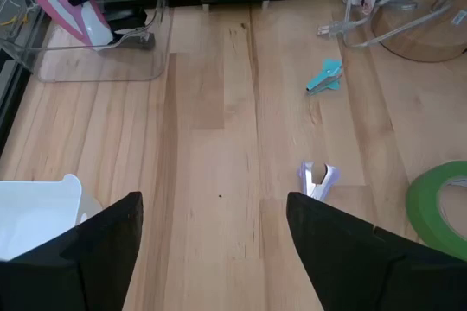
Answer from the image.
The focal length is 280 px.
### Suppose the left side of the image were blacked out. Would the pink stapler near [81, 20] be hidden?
Yes

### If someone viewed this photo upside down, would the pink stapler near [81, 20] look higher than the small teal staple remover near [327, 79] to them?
No

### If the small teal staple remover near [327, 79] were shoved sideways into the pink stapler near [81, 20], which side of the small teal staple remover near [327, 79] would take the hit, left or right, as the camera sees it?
Left

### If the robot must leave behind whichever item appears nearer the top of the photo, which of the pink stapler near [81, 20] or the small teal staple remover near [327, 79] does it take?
The small teal staple remover

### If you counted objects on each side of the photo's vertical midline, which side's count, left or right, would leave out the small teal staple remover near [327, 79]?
Left

